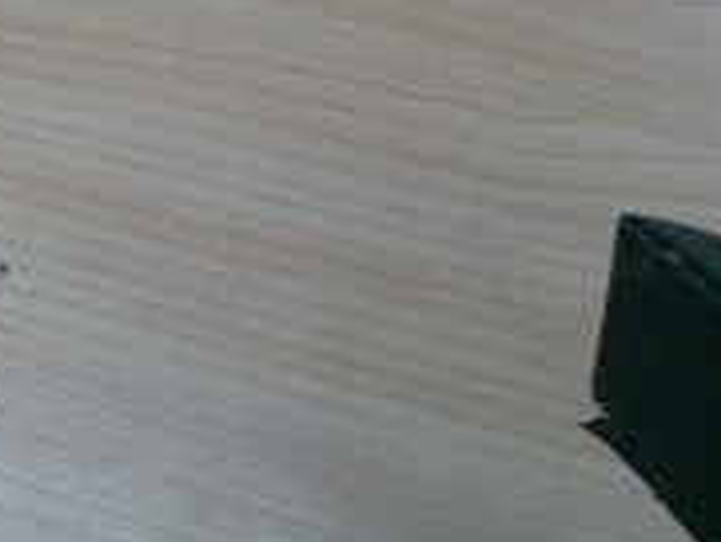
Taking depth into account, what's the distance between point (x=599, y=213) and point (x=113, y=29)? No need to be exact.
12 centimetres
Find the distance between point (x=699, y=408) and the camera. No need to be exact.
The camera is 9 centimetres from point (x=699, y=408).
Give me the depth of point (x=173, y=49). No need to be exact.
Estimated at 20 centimetres.
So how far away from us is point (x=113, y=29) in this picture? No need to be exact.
That's 20 centimetres.
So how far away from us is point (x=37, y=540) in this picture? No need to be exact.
About 13 centimetres from the camera.
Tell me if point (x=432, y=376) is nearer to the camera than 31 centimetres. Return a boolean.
true
